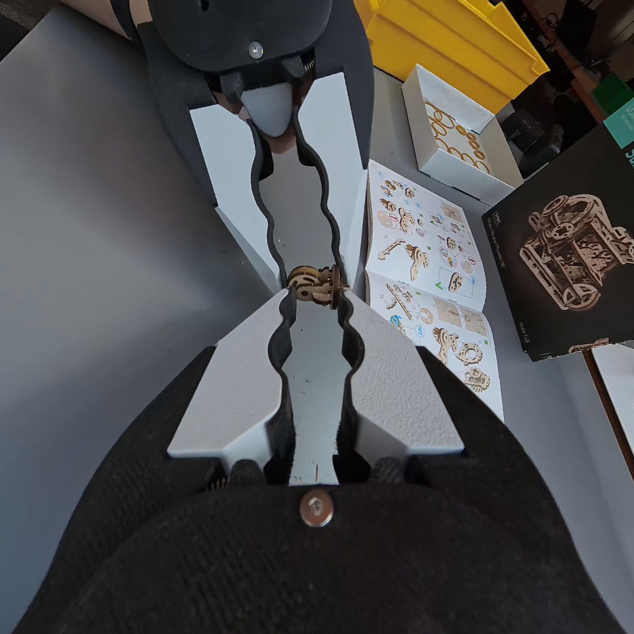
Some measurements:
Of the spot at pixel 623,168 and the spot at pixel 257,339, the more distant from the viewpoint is the spot at pixel 623,168.
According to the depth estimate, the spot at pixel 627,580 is 23.0 cm from the camera.
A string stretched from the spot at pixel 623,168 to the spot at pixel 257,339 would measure 34.8 cm.
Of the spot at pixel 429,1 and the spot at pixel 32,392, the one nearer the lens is the spot at pixel 32,392.
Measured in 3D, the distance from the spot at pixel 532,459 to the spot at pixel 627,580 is 12.0 cm.
